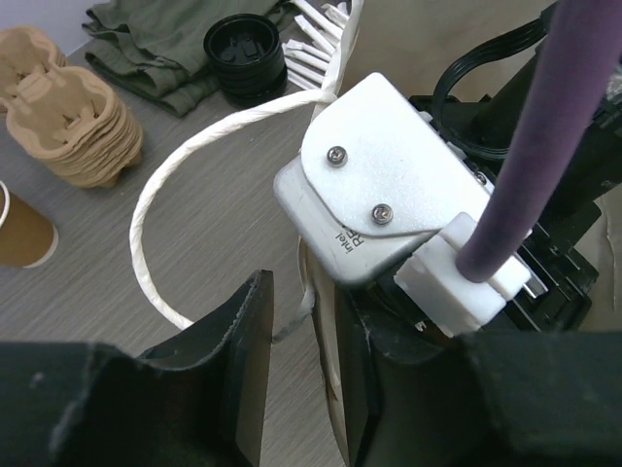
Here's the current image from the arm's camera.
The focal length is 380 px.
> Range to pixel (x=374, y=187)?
9.5 centimeters
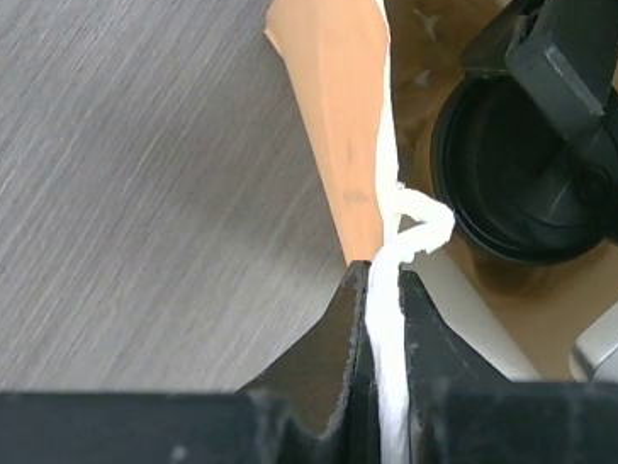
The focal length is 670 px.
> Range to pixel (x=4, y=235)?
37.2 centimeters
